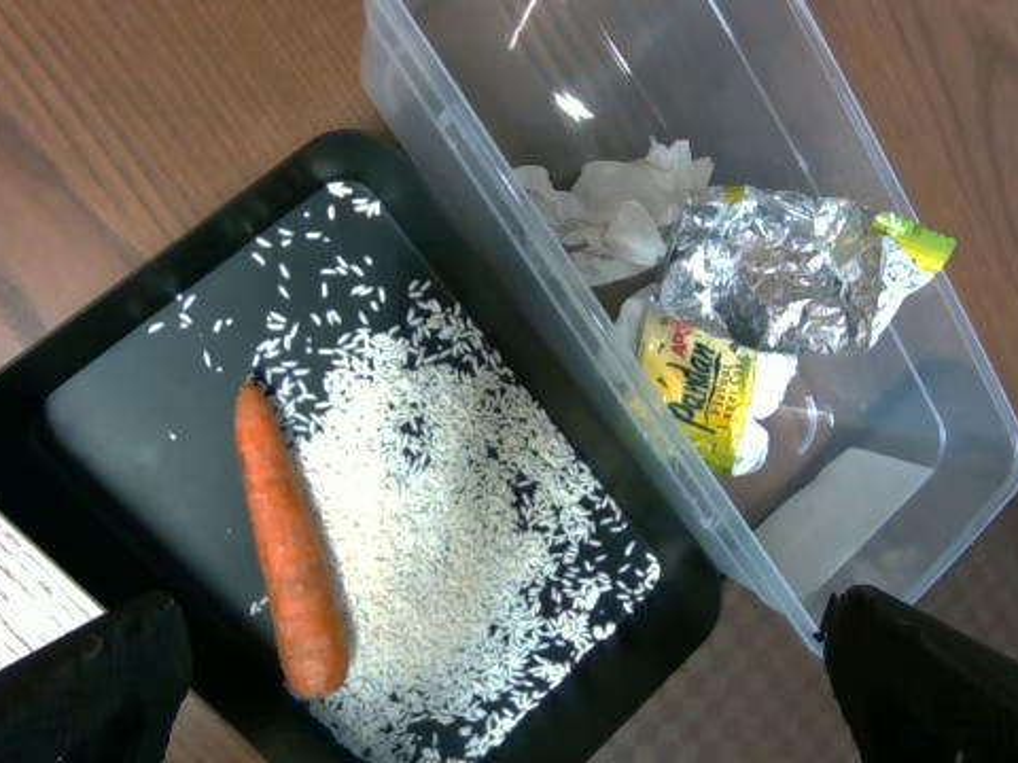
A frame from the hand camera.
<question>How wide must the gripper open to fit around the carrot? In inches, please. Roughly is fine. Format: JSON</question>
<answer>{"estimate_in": 1}</answer>
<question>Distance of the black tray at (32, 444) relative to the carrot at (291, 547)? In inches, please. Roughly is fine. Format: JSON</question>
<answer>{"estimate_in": 4}</answer>
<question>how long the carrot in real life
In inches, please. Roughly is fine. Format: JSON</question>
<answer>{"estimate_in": 5}</answer>
